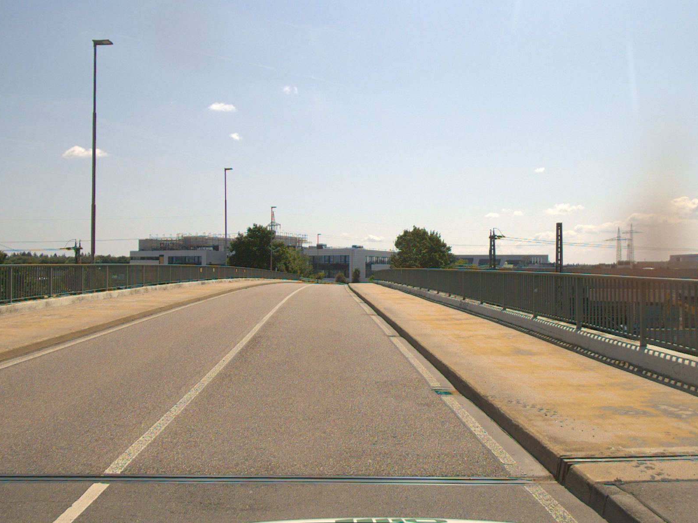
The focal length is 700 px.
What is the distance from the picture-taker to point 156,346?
12.4 m

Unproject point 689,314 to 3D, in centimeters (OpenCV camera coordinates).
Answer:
(412, 61, 851)

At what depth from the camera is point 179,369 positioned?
9834 mm

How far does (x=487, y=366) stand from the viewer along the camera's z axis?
31.0 feet

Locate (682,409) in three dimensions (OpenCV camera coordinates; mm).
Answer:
(3112, 1318, 6568)

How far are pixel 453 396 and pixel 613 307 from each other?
3942 mm

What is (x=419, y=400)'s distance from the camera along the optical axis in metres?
7.88

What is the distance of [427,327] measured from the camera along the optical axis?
48.7ft

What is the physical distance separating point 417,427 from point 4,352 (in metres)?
6.90

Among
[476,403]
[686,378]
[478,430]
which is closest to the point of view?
[478,430]

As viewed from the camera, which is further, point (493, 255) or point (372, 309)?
point (493, 255)

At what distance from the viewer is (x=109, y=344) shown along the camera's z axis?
41.1 ft

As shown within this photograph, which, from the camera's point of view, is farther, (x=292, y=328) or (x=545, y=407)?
(x=292, y=328)

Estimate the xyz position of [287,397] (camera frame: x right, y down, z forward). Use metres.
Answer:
(-0.70, 1.47, 7.97)

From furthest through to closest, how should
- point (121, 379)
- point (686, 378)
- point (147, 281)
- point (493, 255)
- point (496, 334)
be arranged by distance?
point (493, 255) → point (147, 281) → point (496, 334) → point (121, 379) → point (686, 378)

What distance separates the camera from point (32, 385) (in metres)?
8.45

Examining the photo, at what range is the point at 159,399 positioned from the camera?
7741 millimetres

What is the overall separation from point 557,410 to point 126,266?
22770 mm

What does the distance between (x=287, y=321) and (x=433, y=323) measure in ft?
12.8

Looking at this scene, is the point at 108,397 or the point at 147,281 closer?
the point at 108,397

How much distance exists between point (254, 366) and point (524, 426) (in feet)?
16.3

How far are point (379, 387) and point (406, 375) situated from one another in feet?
3.60

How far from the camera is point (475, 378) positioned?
8552 millimetres
